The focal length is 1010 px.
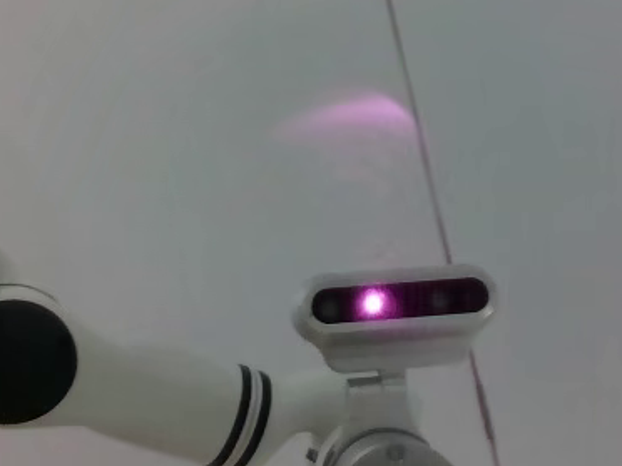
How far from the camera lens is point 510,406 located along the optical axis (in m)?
0.846

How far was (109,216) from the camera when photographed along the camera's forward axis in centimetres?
84.0

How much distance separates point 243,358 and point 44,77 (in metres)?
0.282

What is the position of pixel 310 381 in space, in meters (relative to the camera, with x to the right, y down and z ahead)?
(0.000, 0.077, 0.530)

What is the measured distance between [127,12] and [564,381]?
18.69 inches

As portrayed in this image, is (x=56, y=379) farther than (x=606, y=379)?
No

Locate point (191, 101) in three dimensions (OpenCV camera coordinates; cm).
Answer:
(-9.9, -10.9, 83.9)

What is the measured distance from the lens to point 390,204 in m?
0.841

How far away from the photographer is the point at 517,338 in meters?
0.845

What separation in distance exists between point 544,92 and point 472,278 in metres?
0.405

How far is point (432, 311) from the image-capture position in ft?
1.577

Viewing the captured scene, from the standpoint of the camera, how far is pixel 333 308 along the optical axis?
1.584 feet

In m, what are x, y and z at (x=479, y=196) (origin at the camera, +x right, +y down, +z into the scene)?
(0.141, -0.031, 0.842)

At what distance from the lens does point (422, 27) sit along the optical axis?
84.1 centimetres

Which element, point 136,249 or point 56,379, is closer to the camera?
point 56,379

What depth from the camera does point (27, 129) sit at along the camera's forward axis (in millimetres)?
838

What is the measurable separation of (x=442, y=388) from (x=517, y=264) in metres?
0.121

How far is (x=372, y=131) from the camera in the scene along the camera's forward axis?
0.840 m

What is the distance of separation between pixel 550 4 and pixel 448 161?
0.160 meters

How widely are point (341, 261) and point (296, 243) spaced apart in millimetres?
40
